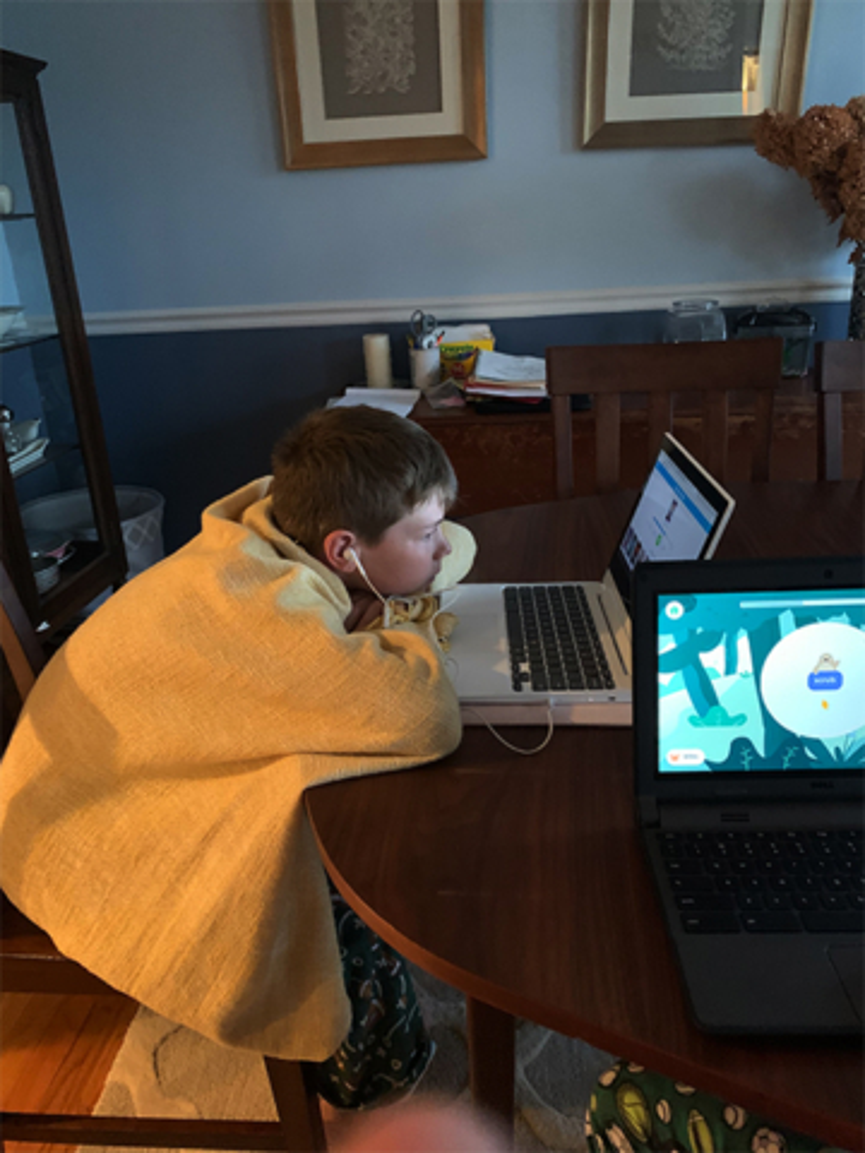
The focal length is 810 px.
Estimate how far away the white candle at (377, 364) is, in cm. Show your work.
Edges: (375, 333), (379, 388)
Real span ≈ 17.4 cm
Span in the image = √((379 - 375)² + (388 - 333)²) = 55 px
Distance from the camera = focal length × real span / span in the image = 810 × 17.4 / 55 = 256.3 cm
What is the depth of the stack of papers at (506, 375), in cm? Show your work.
Edges: (466, 381), (546, 384)
Real span ≈ 23.3 cm
Span in the image = √((546 - 466)² + (384 - 381)²) = 80 px
Distance from the camera = focal length × real span / span in the image = 810 × 23.3 / 80 = 235.9 cm
